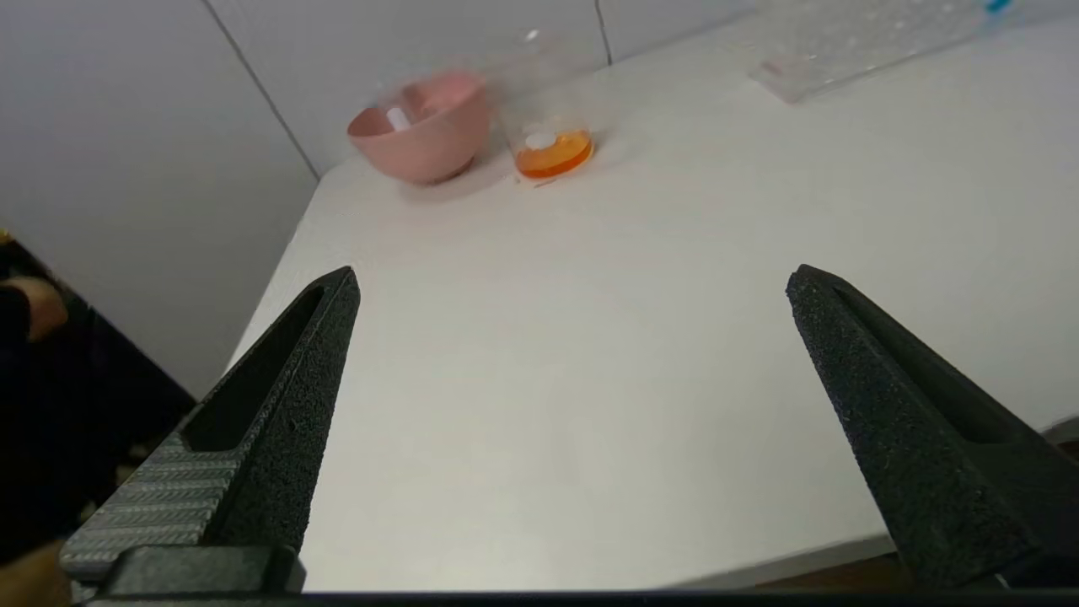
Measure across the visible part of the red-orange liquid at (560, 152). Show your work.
True size ≈ 7.0 cm
Edge pixels: (520, 171), (591, 139)
Size in pixels = √((591 - 520)² + (171 - 139)²) = 78 px
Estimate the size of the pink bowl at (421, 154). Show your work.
True size ≈ 12.6 cm
Edge pixels: (363, 155), (488, 109)
Size in pixels = √((488 - 363)² + (155 - 109)²) = 133 px
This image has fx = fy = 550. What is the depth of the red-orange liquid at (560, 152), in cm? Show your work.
Distance from the camera = focal length × true size / size in pixels = 550 × 7.0 / 78 = 49.4 cm
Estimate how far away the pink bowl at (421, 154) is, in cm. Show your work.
Distance from the camera = focal length × true size / size in pixels = 550 × 12.6 / 133 = 52.1 cm
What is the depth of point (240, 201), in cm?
72.8
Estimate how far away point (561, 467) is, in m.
0.26
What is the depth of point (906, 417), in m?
0.08
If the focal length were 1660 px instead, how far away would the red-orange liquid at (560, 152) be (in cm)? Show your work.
Distance from the camera = focal length × true size / size in pixels = 1660 × 7.0 / 78 = 149.0 cm
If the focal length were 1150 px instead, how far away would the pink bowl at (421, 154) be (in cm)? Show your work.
Distance from the camera = focal length × true size / size in pixels = 1150 × 12.6 / 133 = 108.9 cm
